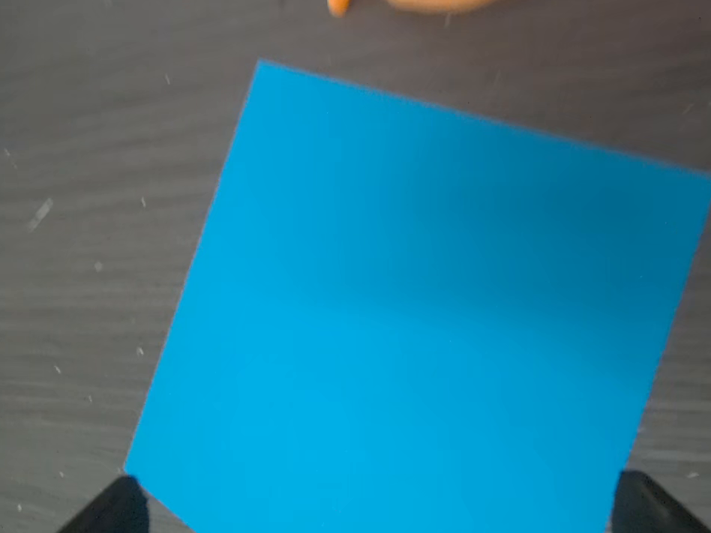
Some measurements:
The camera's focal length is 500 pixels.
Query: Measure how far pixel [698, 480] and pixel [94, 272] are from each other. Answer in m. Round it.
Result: 0.28 meters
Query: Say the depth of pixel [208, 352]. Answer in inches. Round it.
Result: 10 inches
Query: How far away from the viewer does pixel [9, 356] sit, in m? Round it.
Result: 0.31 meters
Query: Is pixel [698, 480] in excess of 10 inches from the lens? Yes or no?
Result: no
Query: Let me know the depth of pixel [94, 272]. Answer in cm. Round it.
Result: 28 centimeters
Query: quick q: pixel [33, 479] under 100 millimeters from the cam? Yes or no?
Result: no
